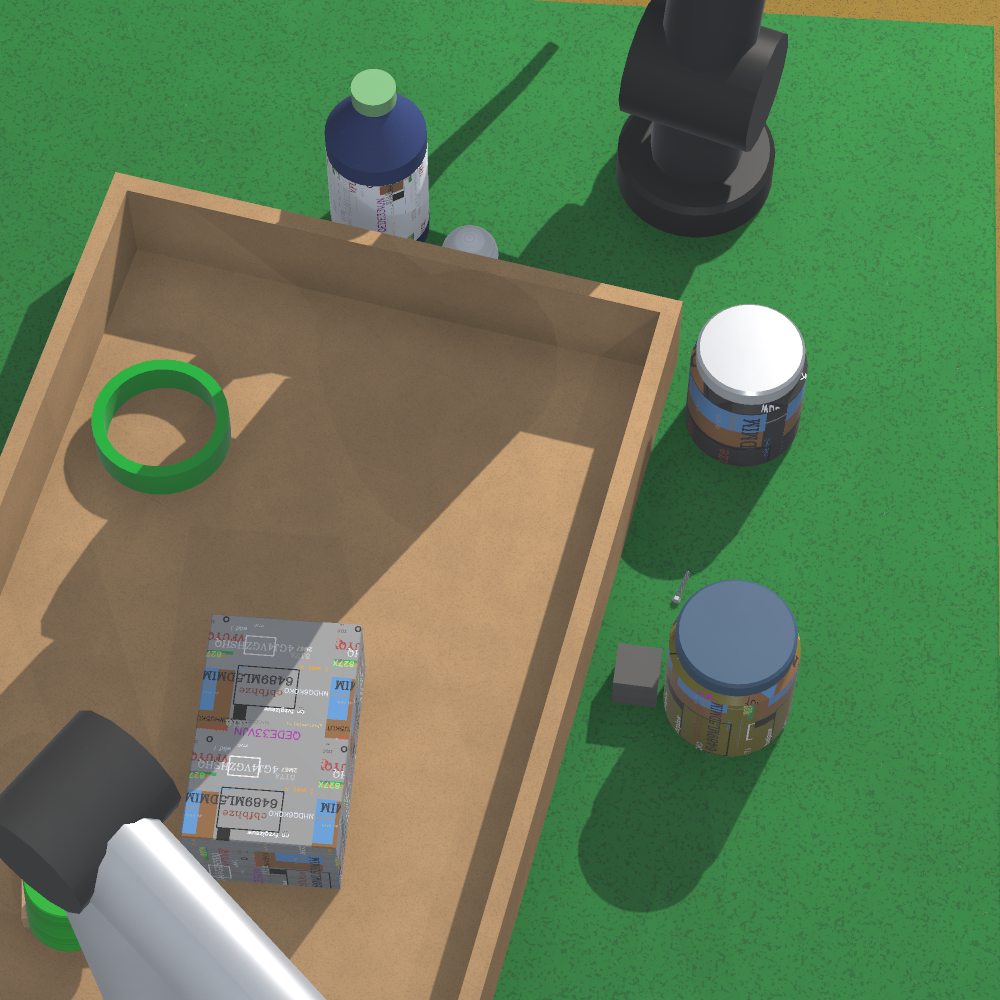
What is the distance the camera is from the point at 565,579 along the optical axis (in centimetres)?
211.8

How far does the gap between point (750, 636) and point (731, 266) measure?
357 mm

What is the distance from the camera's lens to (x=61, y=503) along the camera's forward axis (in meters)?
2.15

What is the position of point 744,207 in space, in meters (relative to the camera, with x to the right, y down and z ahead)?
(0.171, -0.205, 2.238)

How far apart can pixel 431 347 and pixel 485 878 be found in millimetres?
396

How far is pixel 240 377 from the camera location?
2195 millimetres

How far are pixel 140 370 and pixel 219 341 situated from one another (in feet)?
0.22

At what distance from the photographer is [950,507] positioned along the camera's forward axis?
214.9 cm

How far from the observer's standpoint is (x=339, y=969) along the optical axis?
78.05 inches

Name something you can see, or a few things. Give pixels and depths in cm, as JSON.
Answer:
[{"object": "box", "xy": [275, 750], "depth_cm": 198.5}]

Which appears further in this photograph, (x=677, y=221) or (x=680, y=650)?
(x=677, y=221)

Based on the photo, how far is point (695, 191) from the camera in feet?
7.33

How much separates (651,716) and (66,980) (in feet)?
1.34

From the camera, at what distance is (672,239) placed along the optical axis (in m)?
2.25

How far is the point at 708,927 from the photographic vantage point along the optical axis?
2000 millimetres

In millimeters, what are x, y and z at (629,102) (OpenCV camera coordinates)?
(88, -269, 2164)

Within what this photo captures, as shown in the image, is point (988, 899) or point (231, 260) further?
point (231, 260)

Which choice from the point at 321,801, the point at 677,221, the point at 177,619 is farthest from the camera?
the point at 677,221
